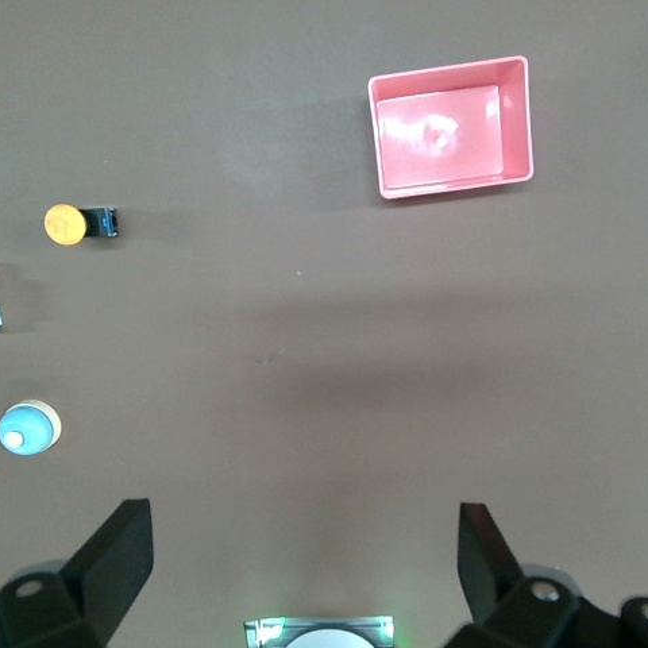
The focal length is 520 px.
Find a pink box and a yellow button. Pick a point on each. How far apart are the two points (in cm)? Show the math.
Pink box: pixel (454, 122), depth ~ 54.0 cm
Yellow button: pixel (64, 222), depth ~ 49.8 cm
Offset across the image ~ 39.9 cm
Depth offset = 54.0 - 49.8 = 4.2 cm
Straight-line distance = sqrt(offset across the image**2 + depth offset**2) = sqrt(39.9**2 + 4.2**2) = 40.1 cm
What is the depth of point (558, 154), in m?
0.549
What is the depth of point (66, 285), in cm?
58.9
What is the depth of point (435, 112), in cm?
53.7
